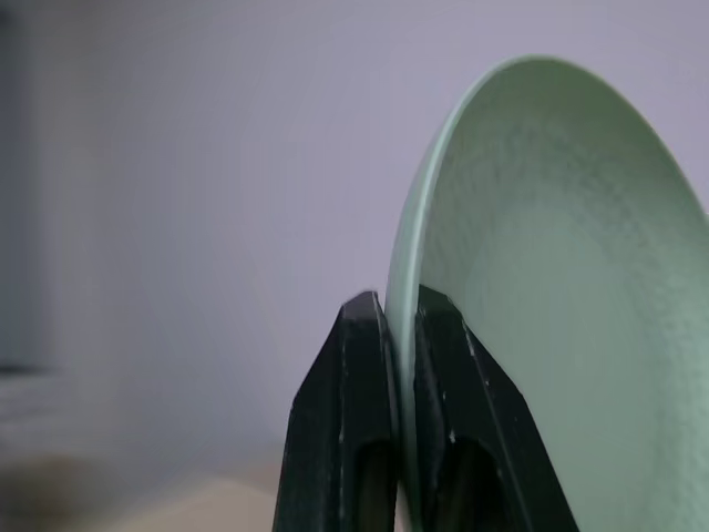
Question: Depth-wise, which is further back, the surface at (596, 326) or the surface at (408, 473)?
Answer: surface at (596, 326)

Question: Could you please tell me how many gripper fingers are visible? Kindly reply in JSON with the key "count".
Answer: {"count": 2}

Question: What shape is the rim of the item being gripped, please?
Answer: Its rim is rounded and curved.

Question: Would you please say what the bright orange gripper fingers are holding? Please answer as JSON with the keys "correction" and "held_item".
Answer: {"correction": "The gripper fingers are black, not bright orange.", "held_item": "a pale green plate or shallow dish"}

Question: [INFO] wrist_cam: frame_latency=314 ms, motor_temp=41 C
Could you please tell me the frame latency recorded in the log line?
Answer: 314 ms

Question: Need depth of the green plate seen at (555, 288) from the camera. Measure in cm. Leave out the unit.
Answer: 14.6

